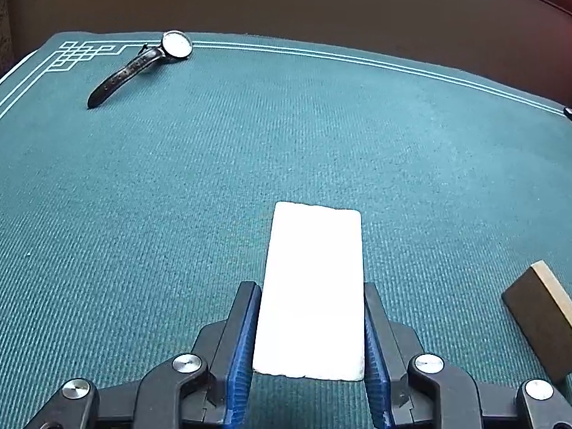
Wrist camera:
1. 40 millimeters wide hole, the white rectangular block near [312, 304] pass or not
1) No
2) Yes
2) Yes
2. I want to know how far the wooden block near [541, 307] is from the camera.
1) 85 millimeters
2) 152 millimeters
2) 152 millimeters
